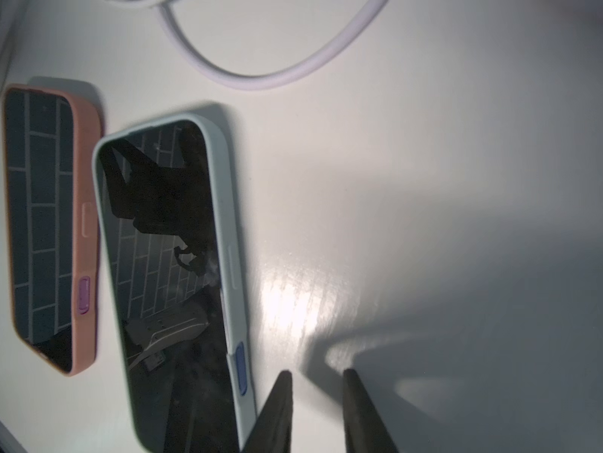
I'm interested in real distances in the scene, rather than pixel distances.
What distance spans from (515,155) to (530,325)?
45 mm

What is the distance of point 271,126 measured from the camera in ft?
0.32

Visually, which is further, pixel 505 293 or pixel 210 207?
pixel 210 207

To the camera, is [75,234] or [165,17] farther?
[75,234]

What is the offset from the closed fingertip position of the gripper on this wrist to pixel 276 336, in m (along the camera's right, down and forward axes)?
(-0.015, -0.011, 0.010)

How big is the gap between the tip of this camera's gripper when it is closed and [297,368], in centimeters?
0.9

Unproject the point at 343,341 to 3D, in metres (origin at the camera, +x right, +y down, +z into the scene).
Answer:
(0.016, 0.040, 0.092)

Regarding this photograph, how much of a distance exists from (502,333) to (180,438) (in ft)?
0.46

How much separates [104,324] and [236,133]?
0.437 ft

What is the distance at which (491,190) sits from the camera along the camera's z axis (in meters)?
0.07

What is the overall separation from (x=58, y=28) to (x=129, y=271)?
12.6 centimetres

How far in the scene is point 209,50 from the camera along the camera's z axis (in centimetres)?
10.5

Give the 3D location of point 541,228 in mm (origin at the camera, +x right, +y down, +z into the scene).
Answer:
(66, 1, 67)

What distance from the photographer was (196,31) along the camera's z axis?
10.7 cm

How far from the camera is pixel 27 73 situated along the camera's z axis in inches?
6.14

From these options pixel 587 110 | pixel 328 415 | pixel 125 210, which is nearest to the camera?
pixel 587 110

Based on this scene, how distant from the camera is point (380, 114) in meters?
0.08

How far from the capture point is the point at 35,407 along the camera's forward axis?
194mm

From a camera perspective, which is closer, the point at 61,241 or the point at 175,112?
the point at 175,112

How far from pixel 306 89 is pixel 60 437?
0.27 metres

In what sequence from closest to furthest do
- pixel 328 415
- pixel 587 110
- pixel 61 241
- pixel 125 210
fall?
1. pixel 587 110
2. pixel 328 415
3. pixel 125 210
4. pixel 61 241

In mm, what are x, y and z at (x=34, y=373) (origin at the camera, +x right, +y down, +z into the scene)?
(-194, 99, 189)

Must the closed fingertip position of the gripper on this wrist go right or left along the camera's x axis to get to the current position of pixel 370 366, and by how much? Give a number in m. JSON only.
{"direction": "right", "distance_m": 0.021}

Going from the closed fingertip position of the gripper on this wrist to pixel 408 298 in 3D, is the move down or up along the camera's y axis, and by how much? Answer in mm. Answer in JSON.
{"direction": "up", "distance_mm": 31}

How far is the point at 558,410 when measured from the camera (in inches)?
2.68

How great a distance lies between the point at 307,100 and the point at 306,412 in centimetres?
11.2

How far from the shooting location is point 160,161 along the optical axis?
0.11 m
